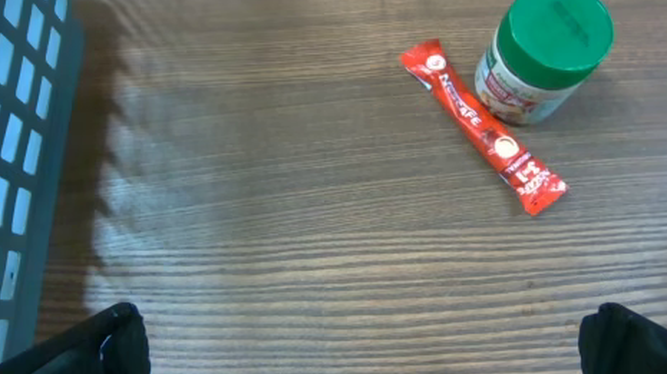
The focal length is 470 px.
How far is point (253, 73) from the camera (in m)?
0.359
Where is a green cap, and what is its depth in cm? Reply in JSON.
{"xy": [557, 25], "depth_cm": 28.3}
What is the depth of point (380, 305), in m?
0.309
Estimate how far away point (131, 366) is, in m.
0.090
